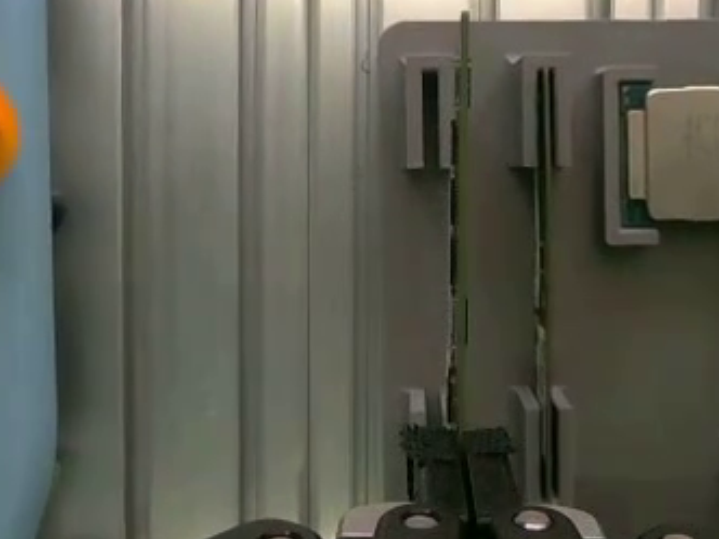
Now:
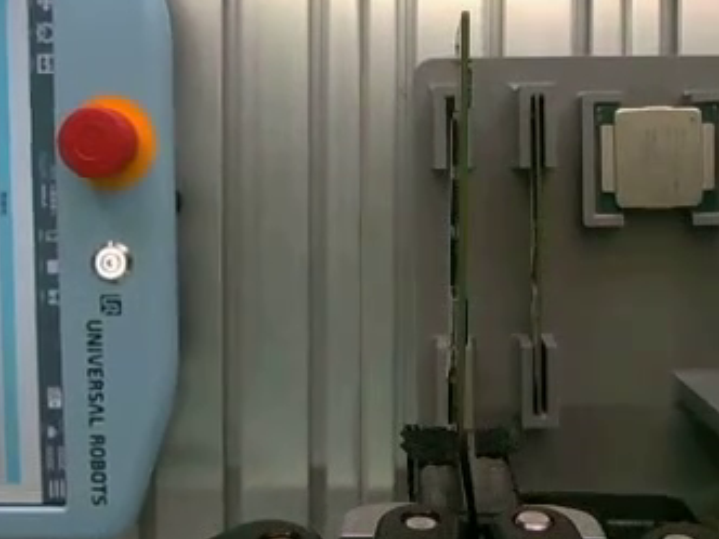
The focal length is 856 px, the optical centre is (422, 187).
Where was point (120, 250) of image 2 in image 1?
out of view
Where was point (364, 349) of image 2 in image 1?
[314, 407]
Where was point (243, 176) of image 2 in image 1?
[151, 178]
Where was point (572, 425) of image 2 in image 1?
[589, 507]
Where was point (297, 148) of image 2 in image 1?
[224, 141]
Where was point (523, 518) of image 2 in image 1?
on the gripper
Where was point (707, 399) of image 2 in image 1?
out of view
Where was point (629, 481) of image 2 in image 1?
out of view
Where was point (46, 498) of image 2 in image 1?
out of view
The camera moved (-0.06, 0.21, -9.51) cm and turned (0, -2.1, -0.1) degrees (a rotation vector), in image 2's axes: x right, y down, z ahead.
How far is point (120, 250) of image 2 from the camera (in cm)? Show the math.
In image 1: out of view, so can't triangulate
Depth ≈ 35.4 cm
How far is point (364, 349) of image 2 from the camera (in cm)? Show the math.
In image 1: (314, 407)
Lens distortion: small
Without the rotation = (314, 407) rotated by (0, 2.1, 0.1) degrees = (345, 406)
Shift in y = 406 − 349 = 57 px
Pixels from centre = 406 − 187 = 219 px
Depth = (focal length × move down − pixels from centre × move ahead) ÷ shift = (856 × 0.21 − 219 × (-9.51)) ÷ 57 = (179.76 − (-2082.69)) ÷ 57 = 2262.45 ÷ 57 = 39.7 cm
